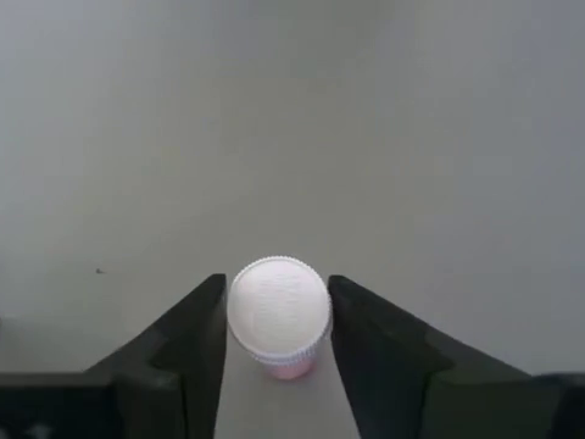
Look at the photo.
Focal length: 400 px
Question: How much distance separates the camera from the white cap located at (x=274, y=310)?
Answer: Maybe 3.9 in.

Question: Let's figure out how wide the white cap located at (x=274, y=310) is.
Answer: Roughly 1.0 in.

